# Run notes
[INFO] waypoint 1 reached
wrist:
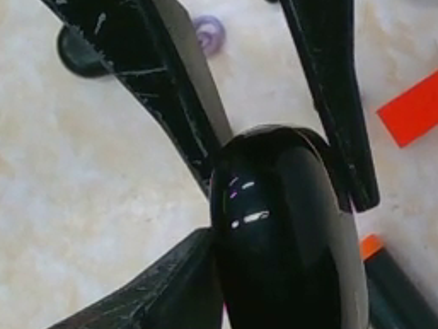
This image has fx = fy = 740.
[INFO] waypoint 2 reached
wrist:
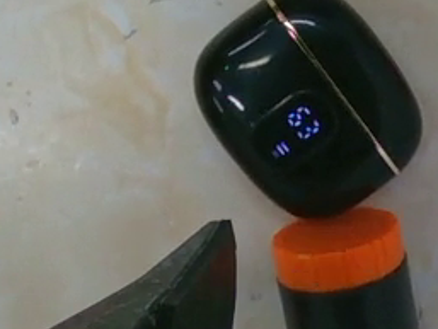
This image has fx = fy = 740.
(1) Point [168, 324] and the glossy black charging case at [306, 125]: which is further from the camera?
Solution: glossy black charging case at [306, 125]
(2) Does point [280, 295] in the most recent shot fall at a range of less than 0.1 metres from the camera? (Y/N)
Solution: N
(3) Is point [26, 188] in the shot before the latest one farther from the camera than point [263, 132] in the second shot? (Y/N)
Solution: Y
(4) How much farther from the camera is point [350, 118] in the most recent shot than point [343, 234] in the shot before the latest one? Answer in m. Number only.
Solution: 0.026
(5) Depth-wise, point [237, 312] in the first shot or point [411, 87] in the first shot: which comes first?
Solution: point [237, 312] in the first shot
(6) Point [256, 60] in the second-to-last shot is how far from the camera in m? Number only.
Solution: 0.441
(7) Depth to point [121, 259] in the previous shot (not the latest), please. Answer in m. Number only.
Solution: 0.457
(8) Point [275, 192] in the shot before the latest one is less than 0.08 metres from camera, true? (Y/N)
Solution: N
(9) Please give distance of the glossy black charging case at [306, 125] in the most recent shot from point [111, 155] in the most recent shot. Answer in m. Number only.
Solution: 0.055
